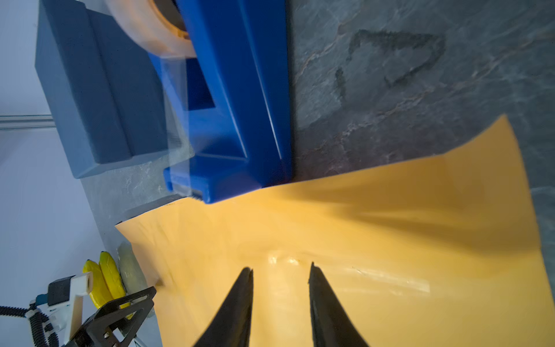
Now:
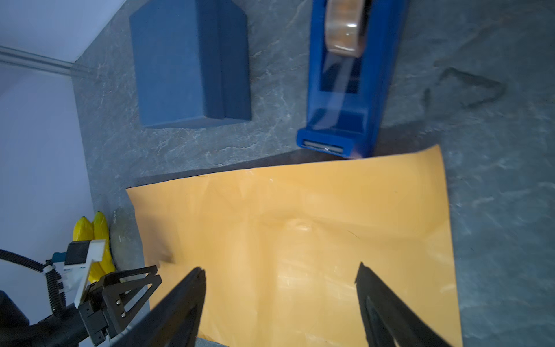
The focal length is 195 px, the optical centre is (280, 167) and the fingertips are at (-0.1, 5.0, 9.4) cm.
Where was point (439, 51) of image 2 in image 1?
[340, 10]
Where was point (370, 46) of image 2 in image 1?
[196, 39]
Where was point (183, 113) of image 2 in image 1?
[86, 163]
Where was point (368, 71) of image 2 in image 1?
[214, 73]
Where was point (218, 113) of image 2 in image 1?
[118, 154]
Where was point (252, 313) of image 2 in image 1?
out of view
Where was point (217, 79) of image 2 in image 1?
[110, 117]
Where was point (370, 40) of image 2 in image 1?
[192, 32]
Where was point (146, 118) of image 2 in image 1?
[74, 168]
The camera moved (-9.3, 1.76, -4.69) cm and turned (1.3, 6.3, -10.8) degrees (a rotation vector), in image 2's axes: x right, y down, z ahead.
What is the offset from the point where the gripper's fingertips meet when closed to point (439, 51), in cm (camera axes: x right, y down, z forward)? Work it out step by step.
Same point in image 1: (340, 10)
Lens distortion: small
Without the rotation = (340, 10) rotated by (-1.3, -6.3, 10.8) degrees = (343, 34)
Shift in x = 343 - 439 = -96 px
Pixels from centre = 343 - 280 = 63 px
Depth = (focal length * move right - pixels from centre * move ahead) / shift = (195 * (-9.3) - 63 * (-4.69)) / (-96) = (-1813.5 - (-295.47)) / (-96) = -1518.03 / (-96) = 15.8 cm
Right of the camera ~ 12.9 cm
Down from the camera ~ -8.8 cm
From the fingertips = (right, down, depth) - fingertips = (12.9, -8.8, 15.8) - (-0.1, 5.0, 9.4) = (13.0, -13.8, 6.4) cm
Between the fingers? no
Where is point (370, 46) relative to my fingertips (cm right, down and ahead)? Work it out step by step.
Same point in image 1: (196, 39)
Lens distortion: small
Without the rotation = (196, 39) rotated by (-1.3, -6.3, 10.8) degrees = (198, 23)
Shift in x = 198 - 370 = -172 px
Pixels from centre = 198 - 280 = -82 px
Depth = (focal length * move right - pixels from centre * move ahead) / shift = (195 * (-9.3) - (-82) * (-4.69)) / (-172) = (-1813.5 - 384.58) / (-172) = -2198.08 / (-172) = 12.8 cm
Right of the camera ~ 5.9 cm
Down from the camera ~ -7.4 cm
From the fingertips = (right, down, depth) - fingertips = (5.9, -7.4, 12.8) - (-0.1, 5.0, 9.4) = (6.0, -12.4, 3.4) cm
Between the fingers? no
